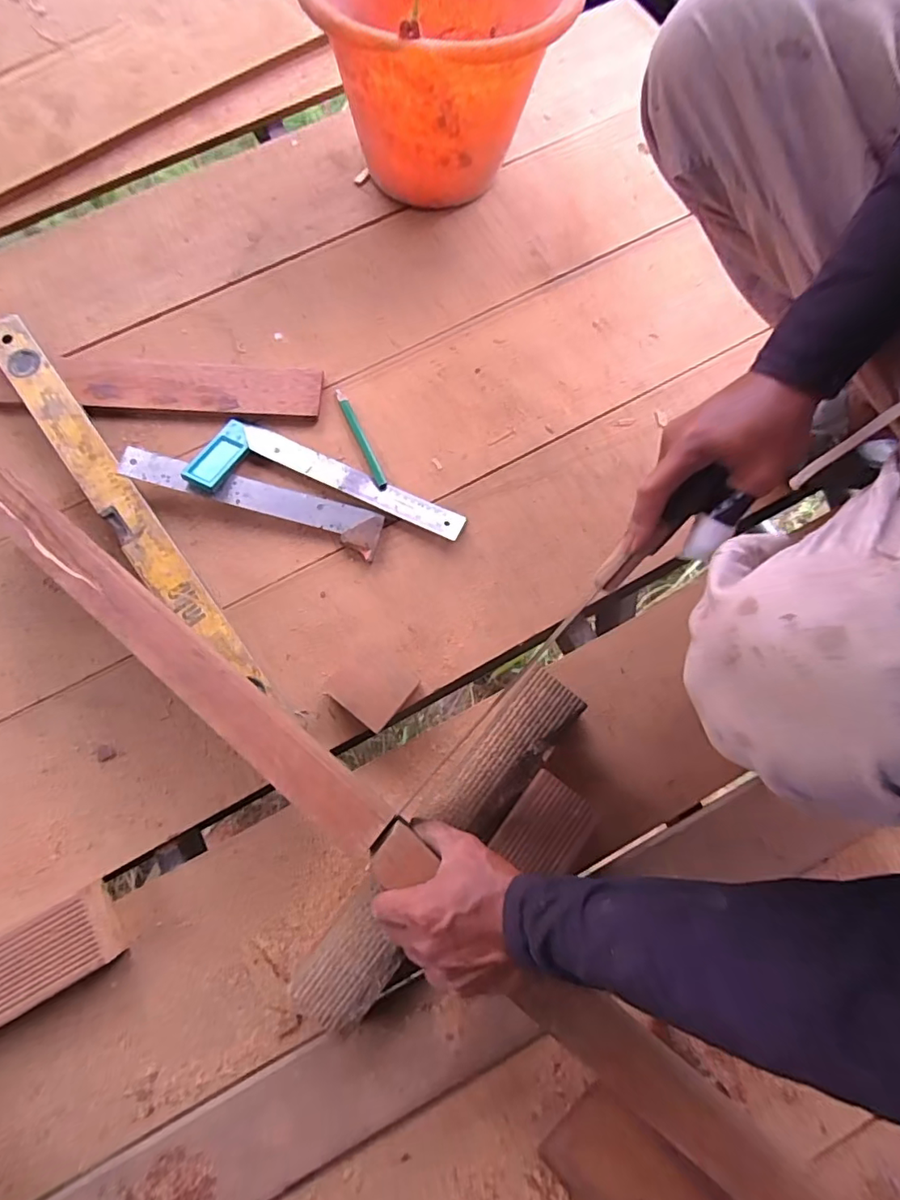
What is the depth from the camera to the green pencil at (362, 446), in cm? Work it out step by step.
Edges: (340, 392), (384, 490)
Real size across the line of sight ≈ 12.9 cm
Size in the image = √((384 − 340)² + (490 − 392)²) = 107 px
Focal length ≈ 530 px
Depth = focal length × real size ÷ size in the image = 530 × 12.9 ÷ 107 = 63.9 cm
